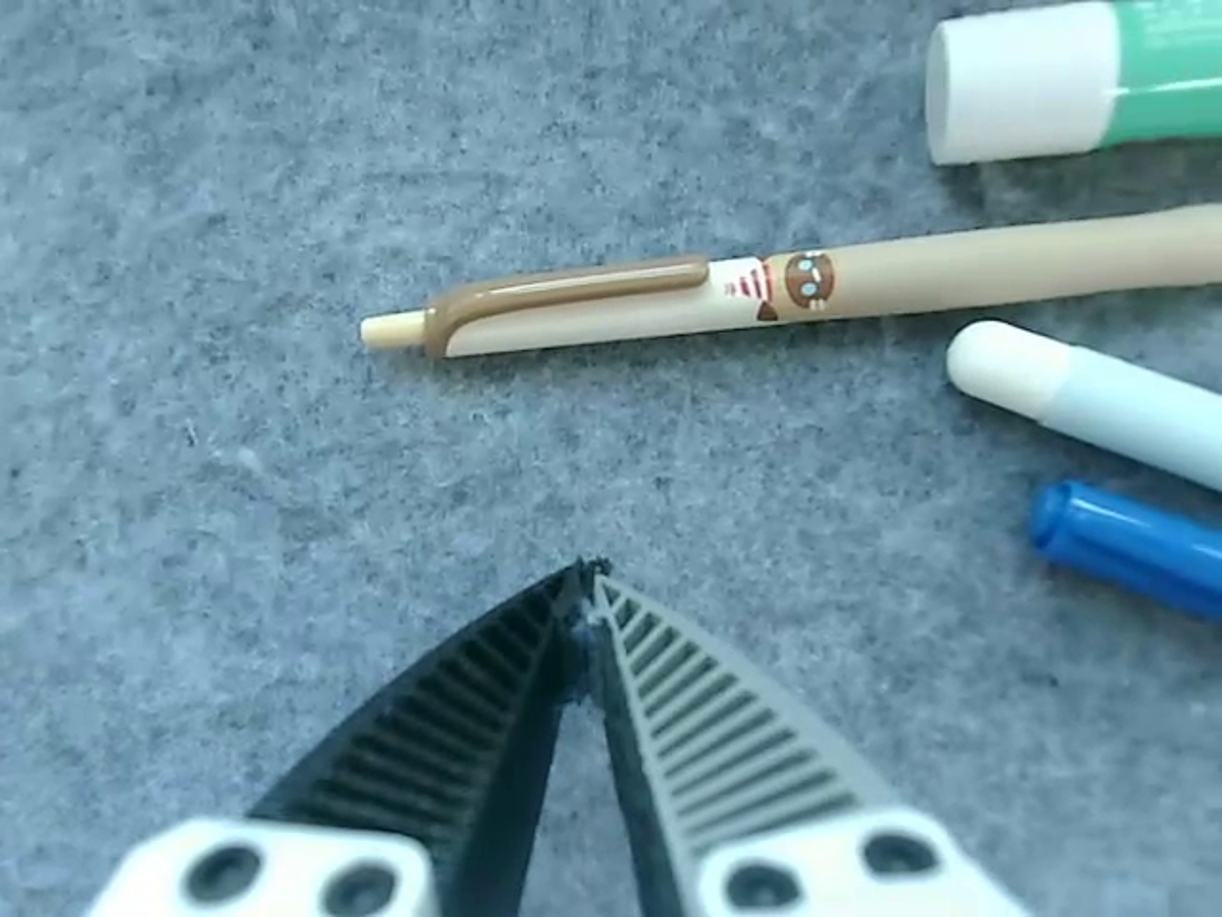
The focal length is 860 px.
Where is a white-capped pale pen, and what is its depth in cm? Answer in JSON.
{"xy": [1089, 405], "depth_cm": 12.6}
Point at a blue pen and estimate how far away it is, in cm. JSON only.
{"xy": [1127, 549], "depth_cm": 12.3}
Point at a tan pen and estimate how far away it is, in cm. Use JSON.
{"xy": [802, 283], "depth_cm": 13.4}
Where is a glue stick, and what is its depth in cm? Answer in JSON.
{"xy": [1070, 77], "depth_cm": 12.3}
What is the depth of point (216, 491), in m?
0.157
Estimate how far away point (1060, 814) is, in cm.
12.8
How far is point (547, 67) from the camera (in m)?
0.156
